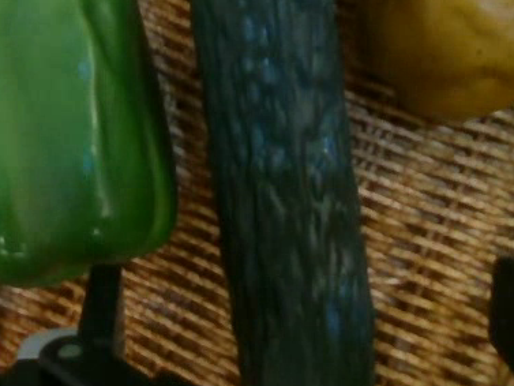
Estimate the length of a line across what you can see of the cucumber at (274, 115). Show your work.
Actual size ≈ 3.3 cm
Edges: (207, 122), (346, 108)
Apparent size = sqrt((346 - 207)^2 + (122 - 108)^2) = 140 px
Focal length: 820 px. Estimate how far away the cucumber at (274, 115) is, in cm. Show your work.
Depth = focal length * actual size / apparent size = 820 * 3.3 / 140 = 19.3 cm
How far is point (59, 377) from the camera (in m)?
0.121
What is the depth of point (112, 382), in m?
0.118
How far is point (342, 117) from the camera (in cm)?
19.7
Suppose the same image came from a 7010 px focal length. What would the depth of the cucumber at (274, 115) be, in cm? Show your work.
Depth = focal length * actual size / apparent size = 7010 * 3.3 / 140 = 165.2 cm
